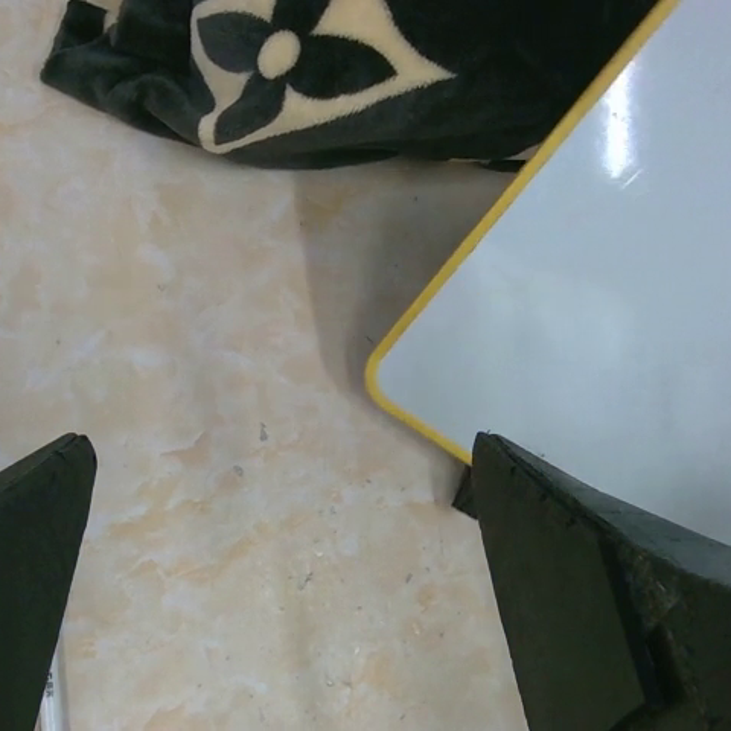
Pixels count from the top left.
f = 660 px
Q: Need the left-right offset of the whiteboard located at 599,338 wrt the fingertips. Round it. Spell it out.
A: fifteen centimetres to the right
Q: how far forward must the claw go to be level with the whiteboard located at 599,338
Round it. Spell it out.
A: twelve centimetres
